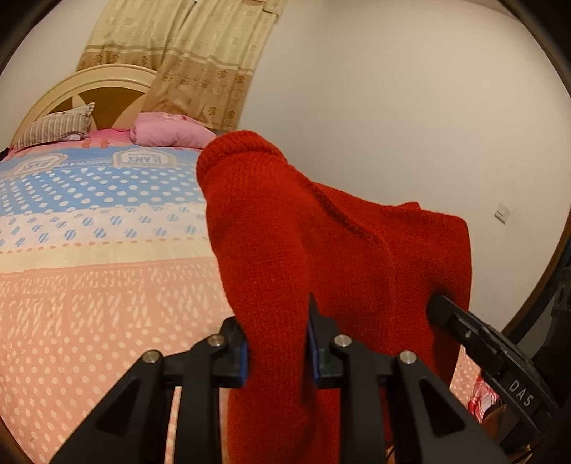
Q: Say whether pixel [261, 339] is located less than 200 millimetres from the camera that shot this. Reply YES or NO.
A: YES
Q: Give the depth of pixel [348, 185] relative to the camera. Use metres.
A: The depth is 1.476 metres.
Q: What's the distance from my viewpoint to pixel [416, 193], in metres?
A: The camera is 1.110 metres from pixel [416, 193].
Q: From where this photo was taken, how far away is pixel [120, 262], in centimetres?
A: 29.8 centimetres or so.
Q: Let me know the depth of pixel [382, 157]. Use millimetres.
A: Depth: 1246 millimetres.
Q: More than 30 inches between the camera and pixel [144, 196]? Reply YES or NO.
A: NO
